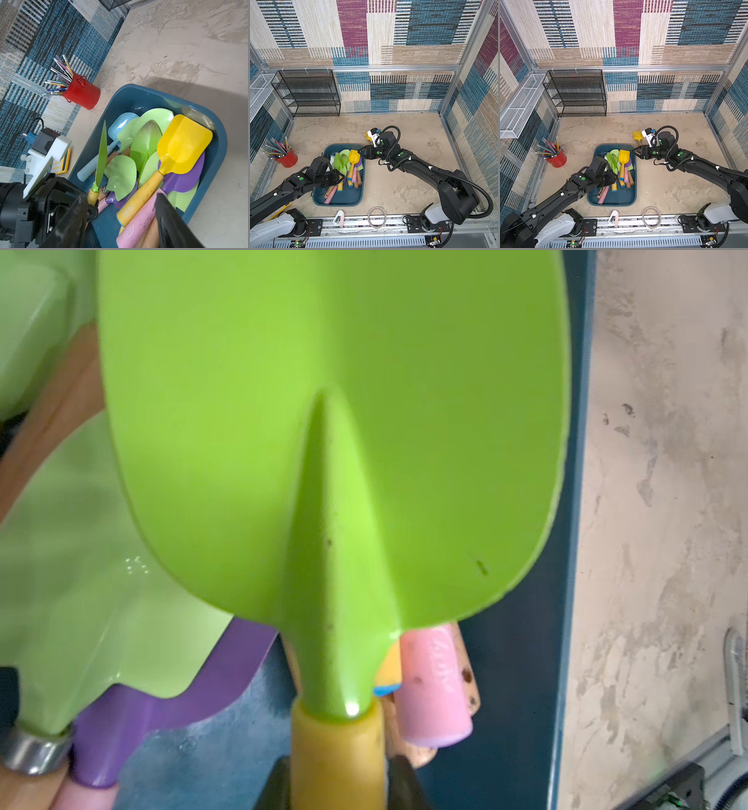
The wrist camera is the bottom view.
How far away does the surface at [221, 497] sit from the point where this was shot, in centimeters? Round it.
6
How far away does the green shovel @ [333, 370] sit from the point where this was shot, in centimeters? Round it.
6
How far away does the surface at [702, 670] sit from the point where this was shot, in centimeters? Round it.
48
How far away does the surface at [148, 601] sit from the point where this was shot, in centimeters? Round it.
13
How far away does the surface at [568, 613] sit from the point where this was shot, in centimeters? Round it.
17
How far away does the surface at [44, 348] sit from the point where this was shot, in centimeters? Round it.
11
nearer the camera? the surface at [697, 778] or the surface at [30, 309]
surface at [30, 309]
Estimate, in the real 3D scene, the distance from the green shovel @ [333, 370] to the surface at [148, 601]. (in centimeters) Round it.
10
